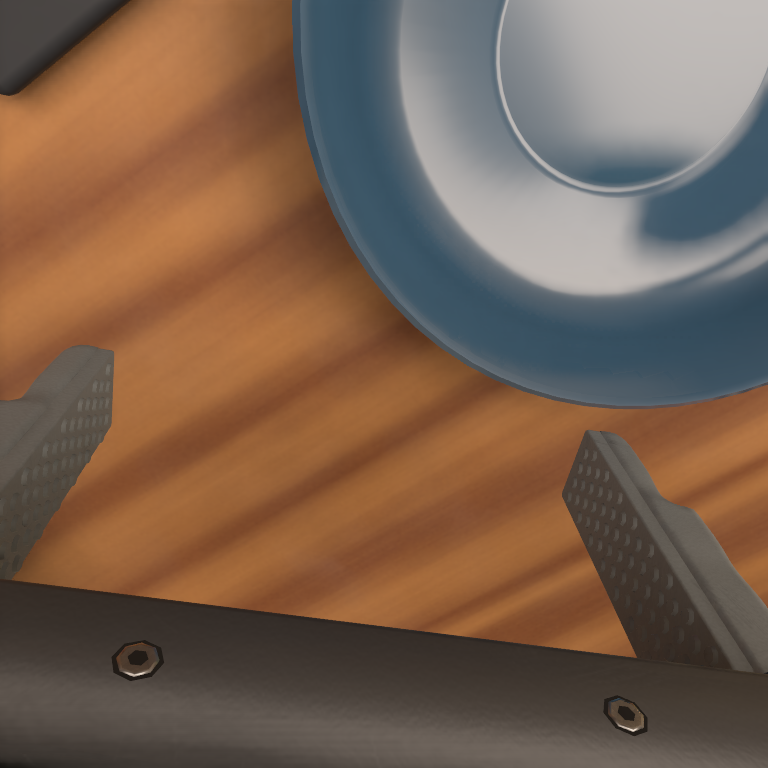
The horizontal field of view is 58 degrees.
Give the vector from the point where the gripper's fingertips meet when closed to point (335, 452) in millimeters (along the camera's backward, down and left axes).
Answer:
(-95, 16, 11)

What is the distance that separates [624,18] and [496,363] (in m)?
0.104

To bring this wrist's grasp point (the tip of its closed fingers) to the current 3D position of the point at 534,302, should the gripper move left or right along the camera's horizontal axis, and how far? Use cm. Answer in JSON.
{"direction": "right", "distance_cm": 5.4}

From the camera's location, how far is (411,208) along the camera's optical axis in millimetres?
198

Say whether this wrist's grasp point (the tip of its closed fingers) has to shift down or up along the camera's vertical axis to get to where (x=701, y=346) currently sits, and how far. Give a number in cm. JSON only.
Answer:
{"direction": "up", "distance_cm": 2.2}

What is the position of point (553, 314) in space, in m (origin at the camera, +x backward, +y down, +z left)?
(-0.214, -0.022, -0.053)

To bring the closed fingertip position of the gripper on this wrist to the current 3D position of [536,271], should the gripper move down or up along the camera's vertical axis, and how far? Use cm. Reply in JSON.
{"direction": "up", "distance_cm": 4.5}

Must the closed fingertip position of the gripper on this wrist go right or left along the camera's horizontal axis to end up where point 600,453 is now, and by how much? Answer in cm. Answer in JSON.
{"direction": "right", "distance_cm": 5.7}

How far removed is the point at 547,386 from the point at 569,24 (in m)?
0.102

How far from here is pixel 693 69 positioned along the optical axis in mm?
200

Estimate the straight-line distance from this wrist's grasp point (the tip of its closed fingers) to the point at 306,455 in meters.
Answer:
0.099

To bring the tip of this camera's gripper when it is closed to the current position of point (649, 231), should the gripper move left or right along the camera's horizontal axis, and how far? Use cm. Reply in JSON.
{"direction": "right", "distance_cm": 9.1}

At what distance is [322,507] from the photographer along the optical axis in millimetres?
270

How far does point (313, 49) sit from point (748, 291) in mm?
149

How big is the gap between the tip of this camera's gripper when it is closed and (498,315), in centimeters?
6.6

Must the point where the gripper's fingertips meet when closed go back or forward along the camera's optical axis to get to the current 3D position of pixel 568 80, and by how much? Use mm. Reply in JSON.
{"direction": "forward", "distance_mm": 35}

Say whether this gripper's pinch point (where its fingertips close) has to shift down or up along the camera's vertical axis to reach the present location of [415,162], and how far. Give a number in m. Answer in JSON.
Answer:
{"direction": "up", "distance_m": 0.074}

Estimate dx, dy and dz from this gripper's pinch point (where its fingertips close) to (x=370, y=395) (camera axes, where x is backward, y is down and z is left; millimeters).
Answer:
(-85, -6, -3)

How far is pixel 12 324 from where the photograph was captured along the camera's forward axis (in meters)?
0.231

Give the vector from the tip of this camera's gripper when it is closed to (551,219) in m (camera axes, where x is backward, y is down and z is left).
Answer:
(-0.049, -0.061, -0.059)
